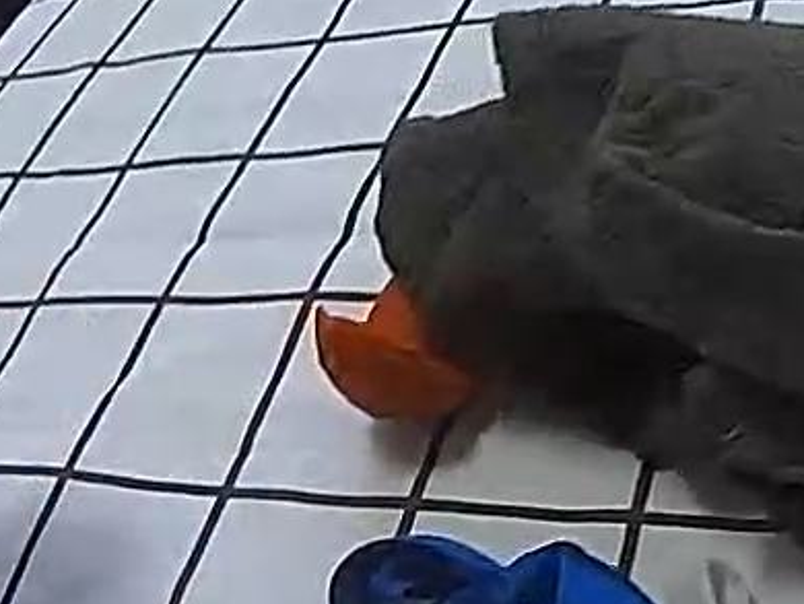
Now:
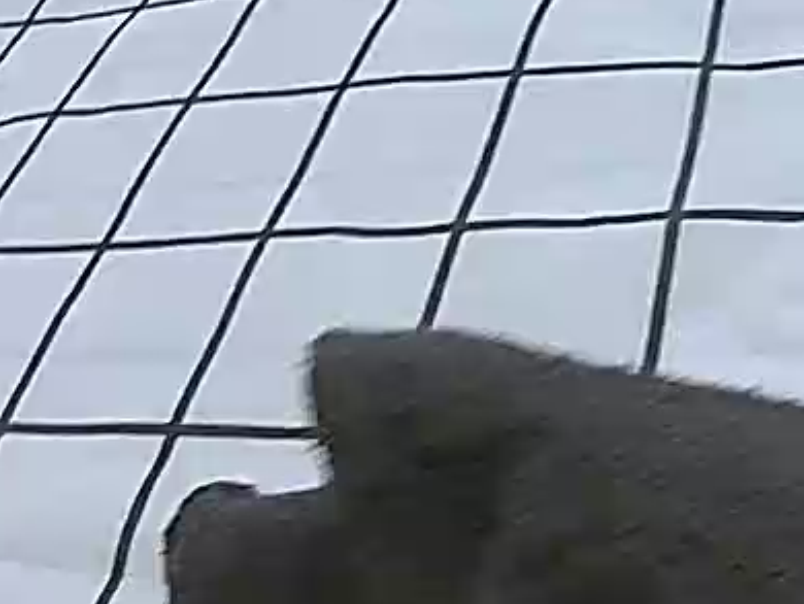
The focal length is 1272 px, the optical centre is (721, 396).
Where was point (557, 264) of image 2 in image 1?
hidden
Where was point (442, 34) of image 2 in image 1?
out of view
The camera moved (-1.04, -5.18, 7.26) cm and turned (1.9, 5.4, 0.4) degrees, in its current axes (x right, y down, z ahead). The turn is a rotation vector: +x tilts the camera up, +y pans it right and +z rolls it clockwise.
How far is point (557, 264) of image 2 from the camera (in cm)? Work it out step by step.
In image 1: hidden, so can't triangulate
Depth by eye ≈ 21.1 cm
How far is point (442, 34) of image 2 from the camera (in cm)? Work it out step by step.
In image 1: out of view, so can't triangulate
Depth by eye ≈ 26.6 cm
